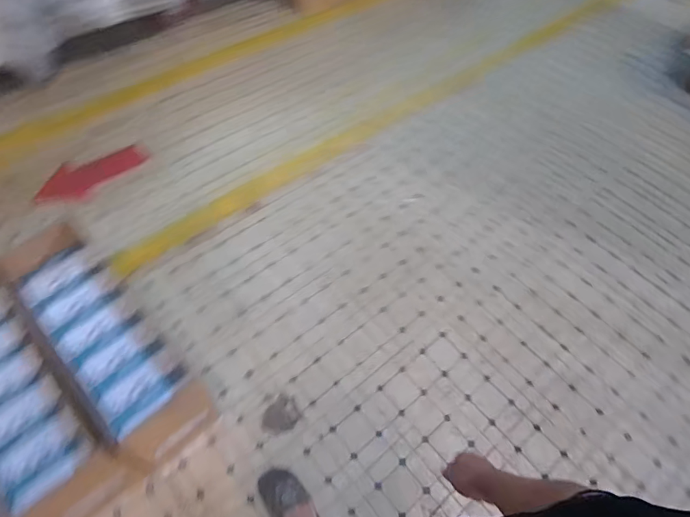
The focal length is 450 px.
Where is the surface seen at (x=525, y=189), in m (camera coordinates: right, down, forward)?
(0.795, -0.306, 1.997)

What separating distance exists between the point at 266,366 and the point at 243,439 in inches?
9.46

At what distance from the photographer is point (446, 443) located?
138.3 cm

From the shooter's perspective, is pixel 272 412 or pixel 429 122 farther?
pixel 429 122

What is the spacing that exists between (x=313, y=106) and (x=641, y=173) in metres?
1.61

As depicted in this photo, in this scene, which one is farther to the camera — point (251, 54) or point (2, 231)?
point (251, 54)

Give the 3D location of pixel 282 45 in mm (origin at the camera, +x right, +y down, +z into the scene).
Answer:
(-338, -1145, 2387)

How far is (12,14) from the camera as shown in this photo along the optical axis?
1901 millimetres

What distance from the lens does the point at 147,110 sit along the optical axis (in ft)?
7.53

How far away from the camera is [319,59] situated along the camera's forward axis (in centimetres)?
234.8

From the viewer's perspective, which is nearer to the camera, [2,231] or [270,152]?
[2,231]

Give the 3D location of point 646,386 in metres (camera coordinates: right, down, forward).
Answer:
(0.997, 0.422, 1.521)

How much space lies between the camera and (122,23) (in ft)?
7.32

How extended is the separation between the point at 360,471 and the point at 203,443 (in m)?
0.47

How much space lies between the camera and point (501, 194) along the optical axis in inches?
77.78

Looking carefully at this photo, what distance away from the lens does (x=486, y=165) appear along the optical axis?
201.9 centimetres

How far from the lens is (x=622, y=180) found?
2054 mm

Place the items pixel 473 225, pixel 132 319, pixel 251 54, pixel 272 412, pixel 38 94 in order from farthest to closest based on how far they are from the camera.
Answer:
pixel 251 54
pixel 38 94
pixel 473 225
pixel 272 412
pixel 132 319

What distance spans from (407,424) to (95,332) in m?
0.96

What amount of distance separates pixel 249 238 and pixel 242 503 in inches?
37.24

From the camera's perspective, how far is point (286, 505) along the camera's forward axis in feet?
4.04

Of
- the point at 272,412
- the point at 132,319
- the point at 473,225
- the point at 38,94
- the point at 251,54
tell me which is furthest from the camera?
the point at 251,54

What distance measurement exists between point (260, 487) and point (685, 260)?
5.890 ft
